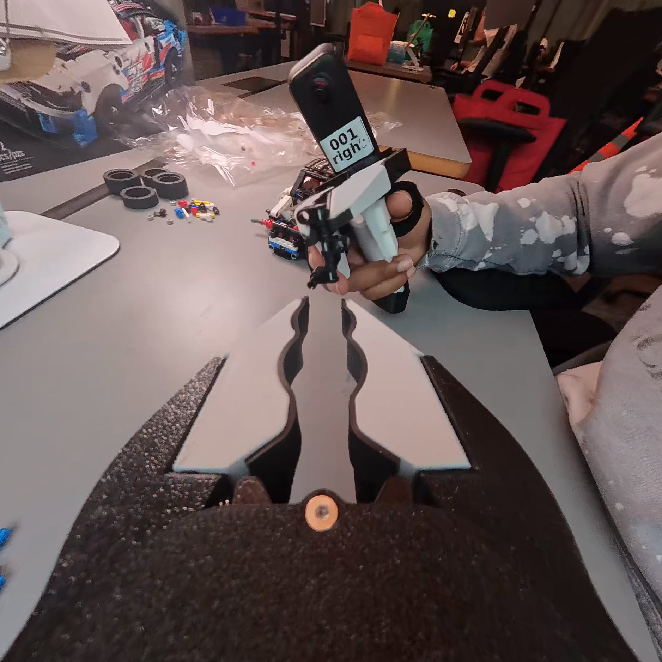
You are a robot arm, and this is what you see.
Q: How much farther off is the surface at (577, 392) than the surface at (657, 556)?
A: 9.7 cm
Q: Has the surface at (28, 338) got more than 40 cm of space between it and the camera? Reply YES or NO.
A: NO
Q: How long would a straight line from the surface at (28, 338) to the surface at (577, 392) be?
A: 47.7 cm
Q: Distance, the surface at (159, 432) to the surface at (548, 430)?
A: 28.3 cm
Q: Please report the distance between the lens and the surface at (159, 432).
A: 7.0 cm
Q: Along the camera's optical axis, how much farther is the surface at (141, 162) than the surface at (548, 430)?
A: 25.4 cm
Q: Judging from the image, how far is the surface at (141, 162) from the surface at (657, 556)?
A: 73.8 cm
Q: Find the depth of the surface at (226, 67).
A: 298.1 cm
